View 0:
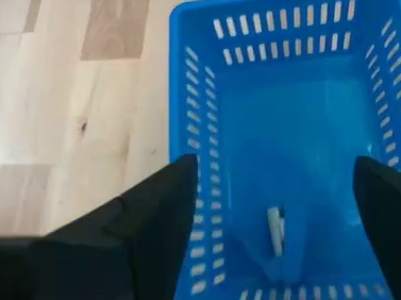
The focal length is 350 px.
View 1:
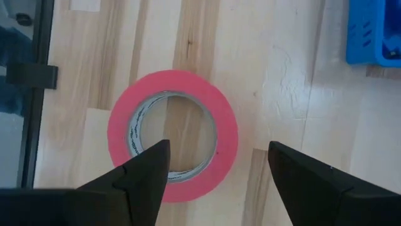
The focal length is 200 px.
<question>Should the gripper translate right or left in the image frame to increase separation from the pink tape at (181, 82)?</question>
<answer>right</answer>
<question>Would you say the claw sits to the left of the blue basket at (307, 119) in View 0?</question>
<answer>yep</answer>
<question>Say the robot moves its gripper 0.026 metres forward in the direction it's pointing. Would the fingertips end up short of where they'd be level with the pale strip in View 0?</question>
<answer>yep</answer>
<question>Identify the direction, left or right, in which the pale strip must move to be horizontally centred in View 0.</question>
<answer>left</answer>
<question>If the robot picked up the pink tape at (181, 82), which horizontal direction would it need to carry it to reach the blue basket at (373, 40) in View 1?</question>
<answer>right</answer>
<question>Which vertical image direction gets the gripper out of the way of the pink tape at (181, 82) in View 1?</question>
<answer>down</answer>
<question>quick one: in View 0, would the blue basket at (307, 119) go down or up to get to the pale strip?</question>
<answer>down</answer>
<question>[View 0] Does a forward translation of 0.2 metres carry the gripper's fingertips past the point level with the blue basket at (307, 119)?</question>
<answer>yep</answer>
